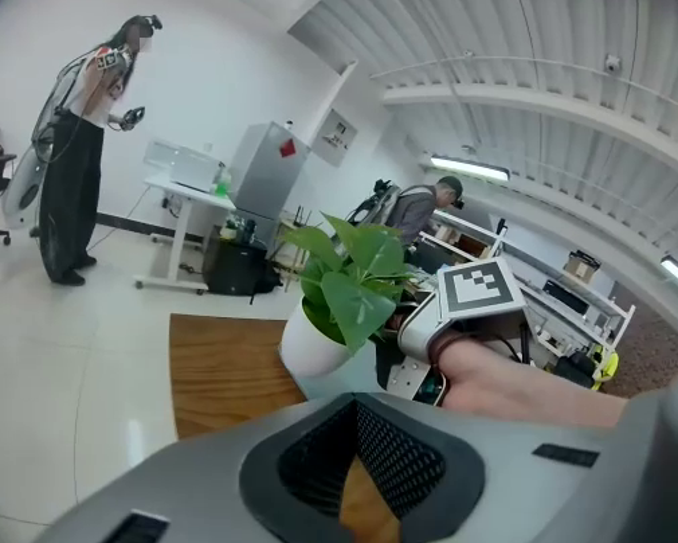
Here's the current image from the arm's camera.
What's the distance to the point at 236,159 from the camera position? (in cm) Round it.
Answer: roughly 189cm
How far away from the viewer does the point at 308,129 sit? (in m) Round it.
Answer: roughly 2.27m
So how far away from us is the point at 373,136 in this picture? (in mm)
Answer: roughly 2675mm
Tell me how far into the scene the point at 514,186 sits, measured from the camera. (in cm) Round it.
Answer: roughly 234cm
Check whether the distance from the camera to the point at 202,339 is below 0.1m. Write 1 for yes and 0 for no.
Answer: 0
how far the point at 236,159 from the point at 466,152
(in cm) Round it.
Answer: roughly 265cm
